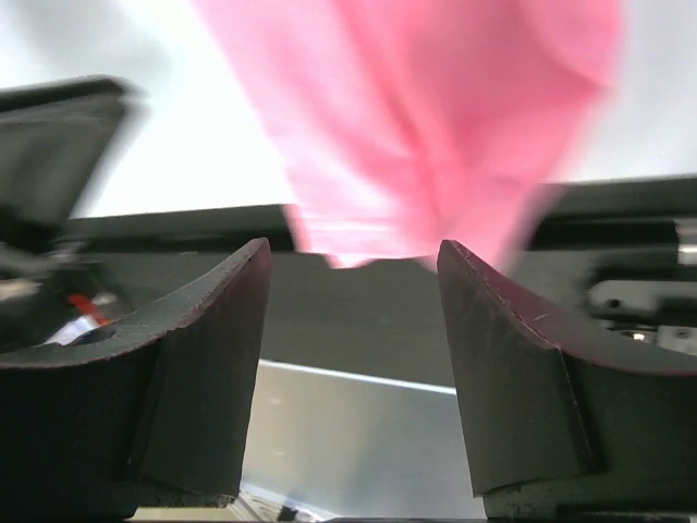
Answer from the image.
Is the pink cloth at (414, 109) more than 31 centimetres from where the picture was taken? Answer yes or no.
Answer: No
Seen from the camera, which is farther off, the spot at pixel (646, 106) or the spot at pixel (85, 20)?
Answer: The spot at pixel (85, 20)
The spot at pixel (254, 302) or the spot at pixel (121, 89): which one is farther away from the camera?
Answer: The spot at pixel (121, 89)
